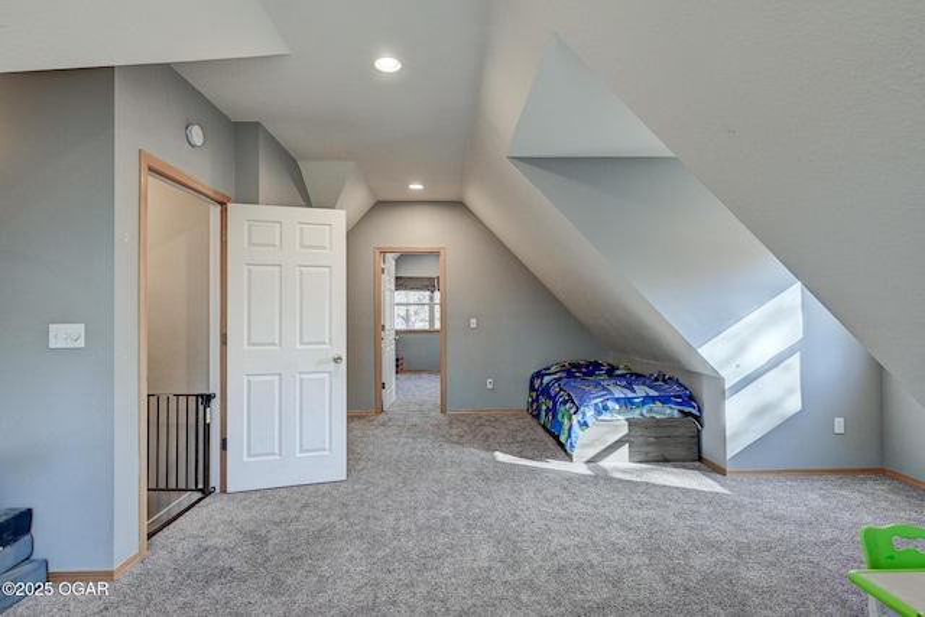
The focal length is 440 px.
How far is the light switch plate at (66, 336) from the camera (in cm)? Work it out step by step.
Opposite edges: (48, 336), (85, 336)
Actual size ≈ 17.1 cm
Apparent size = 85 − 48 = 37 px
Depth = focal length × actual size / apparent size = 440 × 17.1 / 37 = 203.4 cm
